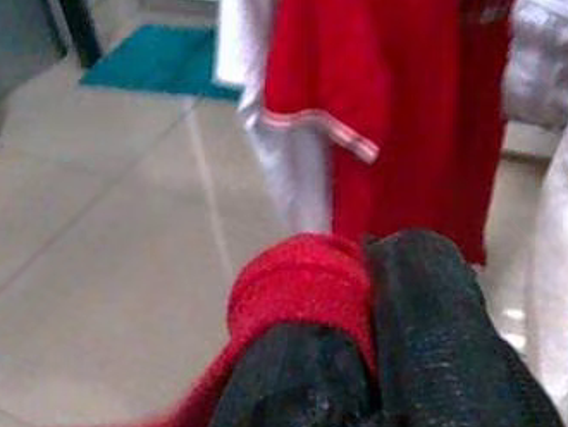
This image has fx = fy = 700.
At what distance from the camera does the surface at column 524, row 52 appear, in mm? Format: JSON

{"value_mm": 560}

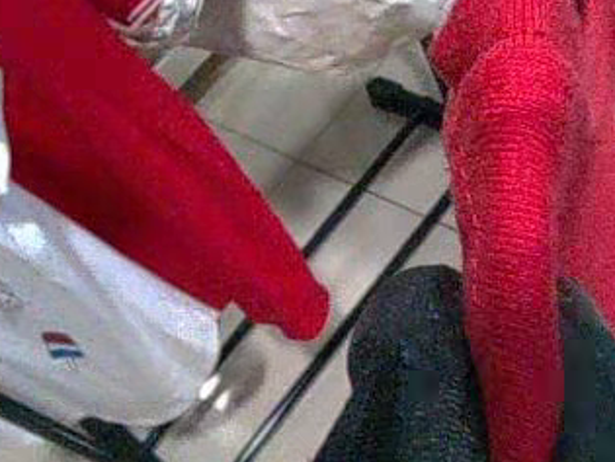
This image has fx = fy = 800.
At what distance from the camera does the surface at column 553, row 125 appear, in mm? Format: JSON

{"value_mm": 66}

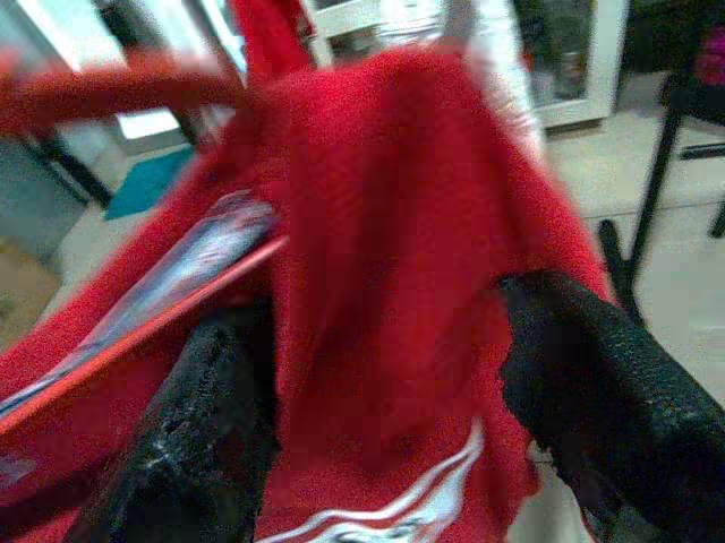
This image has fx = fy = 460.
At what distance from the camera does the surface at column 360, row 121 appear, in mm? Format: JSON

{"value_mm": 70}

